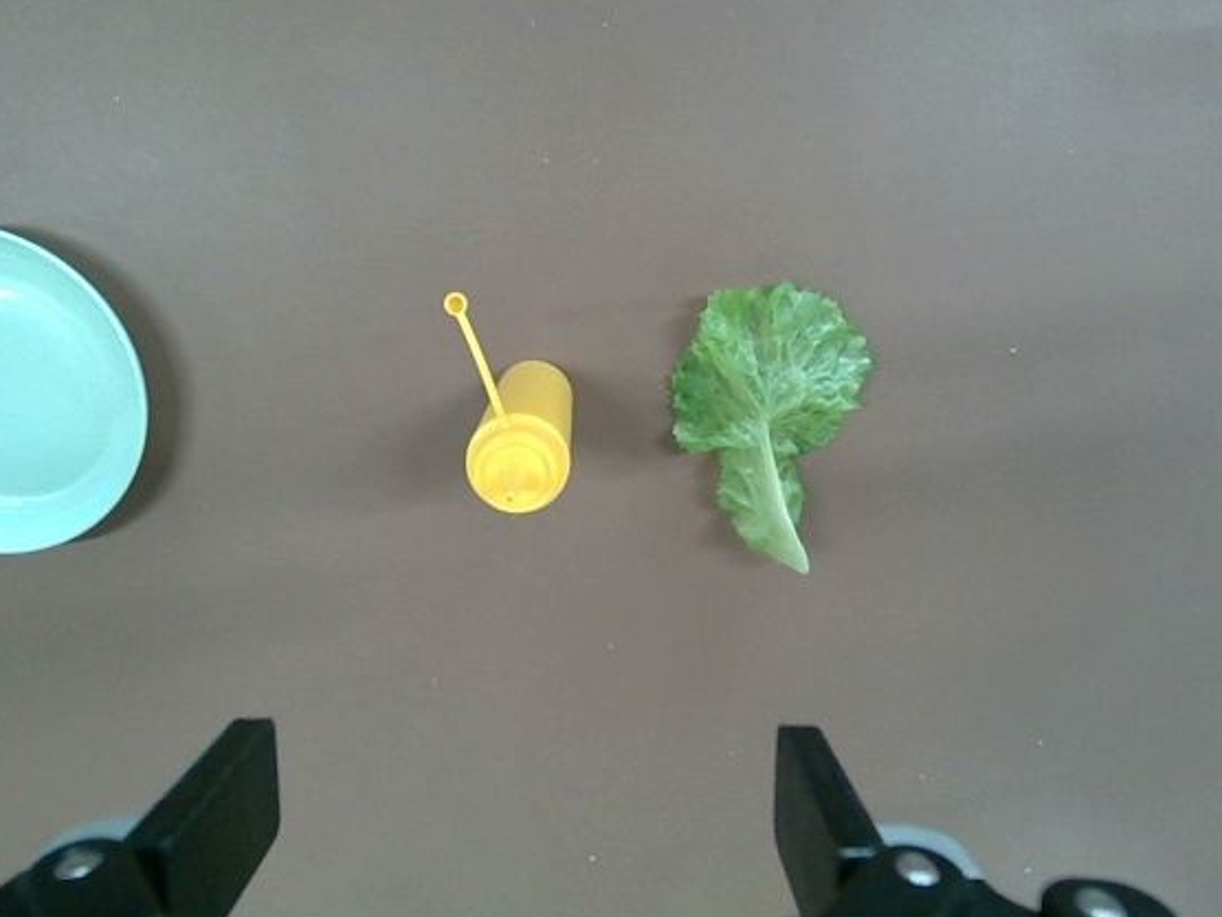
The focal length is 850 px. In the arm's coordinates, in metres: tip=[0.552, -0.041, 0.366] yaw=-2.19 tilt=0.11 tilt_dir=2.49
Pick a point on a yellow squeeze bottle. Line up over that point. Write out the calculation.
Yellow squeeze bottle: pixel (519, 451)
Spot straight below the gripper: (561, 456)
Offset right in the picture ≈ -0.018 m
Offset up in the picture ≈ 0.004 m
Picture right, in the arm's axes = (cos(yaw), sin(yaw)) = (cos(-2.19), sin(-2.19)) = (-0.580, -0.814)
Picture up, in the arm's axes = (-sin(yaw), cos(yaw)) = (0.814, -0.580)
Move = offset right × picture right + offset up × picture up = -0.018 × (-0.580, -0.814) + 0.004 × (0.814, -0.580) = (0.014, 0.012) m
Goal = tip + move = (0.552, -0.041) + (0.014, 0.012) = (0.566, -0.029) m
Distance to move = √(0.014² + 0.012²) = 0.018 m
Lined up before moving (within 0.02 m)? 0.018 < 0.02, so yes
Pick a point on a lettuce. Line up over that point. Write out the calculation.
Lettuce: pixel (772, 370)
Spot straight below the gripper: (561, 456)
Offset right in the picture ≈ 0.122 m
Offset up in the picture ≈ 0.017 m
Picture right, in the arm's axes = (cos(yaw), sin(yaw)) = (cos(-2.19), sin(-2.19)) = (-0.580, -0.814)
Picture up, in the arm's axes = (-sin(yaw), cos(yaw)) = (0.814, -0.580)
Move = offset right × picture right + offset up × picture up = 0.122 × (-0.580, -0.814) + 0.017 × (0.814, -0.580) = (-0.057, -0.109) m
Goal = tip + move = (0.552, -0.041) + (-0.057, -0.109) = (0.495, -0.150) m
Distance to move = √((-0.057)² + (-0.109)²) = 0.123 m
Lined up before moving (within 0.02 m)? 0.123 ≥ 0.02, so no
